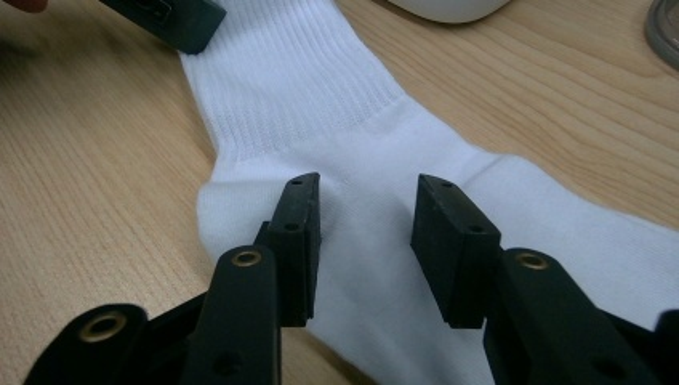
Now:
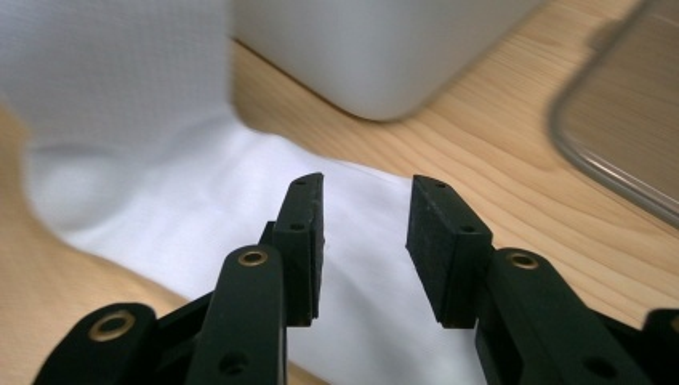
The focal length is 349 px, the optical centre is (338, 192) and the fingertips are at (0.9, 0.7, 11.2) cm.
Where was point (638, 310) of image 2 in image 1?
out of view
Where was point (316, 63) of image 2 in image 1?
out of view
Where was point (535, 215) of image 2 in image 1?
[637, 120]
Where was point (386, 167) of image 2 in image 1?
[461, 71]
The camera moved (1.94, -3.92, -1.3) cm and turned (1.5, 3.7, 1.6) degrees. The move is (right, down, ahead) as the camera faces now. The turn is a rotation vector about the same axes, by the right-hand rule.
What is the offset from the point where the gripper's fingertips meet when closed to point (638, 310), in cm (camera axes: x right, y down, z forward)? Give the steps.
Same point in image 1: out of view, so can't triangulate
Depth by eye ≈ 14.0 cm
Right of the camera = (x − centre x) × depth ÷ focal length = (638 − 338) × 14.0 ÷ 349 = 12.0 cm
Down from the camera = (y − centre y) × depth ÷ focal length = (310 − 192) × 14.0 ÷ 349 = 4.7 cm
From the fingertips = (right, down, depth) − fingertips = (12.0, 4.7, 14.0) − (0.9, 0.7, 11.2) = (11.1, 4.0, 2.8) cm
Would the fingertips close on that exact spot? no
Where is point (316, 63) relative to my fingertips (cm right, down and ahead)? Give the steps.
Same point in image 1: out of view, so can't triangulate
Depth by eye ≈ 17.4 cm
Right of the camera = (x − centre x) × depth ÷ focal length = (316 − 338) × 17.4 ÷ 349 = -1.1 cm
Down from the camera = (y − centre y) × depth ÷ focal length = (63 − 192) × 17.4 ÷ 349 = -6.4 cm
From the fingertips = (right, down, depth) − fingertips = (-1.1, -6.4, 17.4) − (0.9, 0.7, 11.2) = (-2.0, -7.1, 6.2) cm
Would the fingertips close on that exact spot? no
